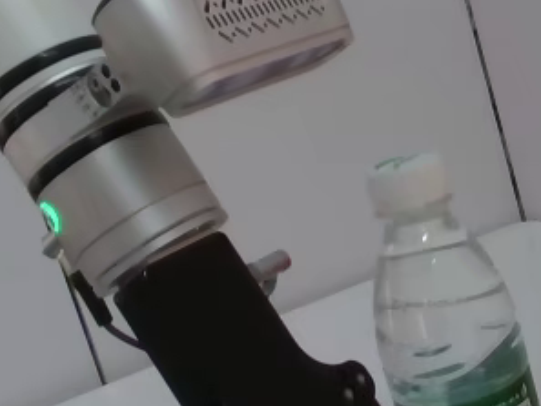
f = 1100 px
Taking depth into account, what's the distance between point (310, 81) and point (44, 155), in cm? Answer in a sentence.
The direct distance between point (310, 81) and point (44, 155) works out to 57.1 centimeters.
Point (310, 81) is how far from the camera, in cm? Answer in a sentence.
In this image, the depth of point (310, 81) is roughly 94.6 centimeters.
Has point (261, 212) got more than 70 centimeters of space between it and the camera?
Yes.
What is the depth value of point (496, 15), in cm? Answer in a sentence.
Measured from the camera, point (496, 15) is 94.8 centimeters away.
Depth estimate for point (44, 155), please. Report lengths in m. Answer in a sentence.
Seen from the camera, point (44, 155) lies at a depth of 0.393 meters.
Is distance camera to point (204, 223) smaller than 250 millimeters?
No.
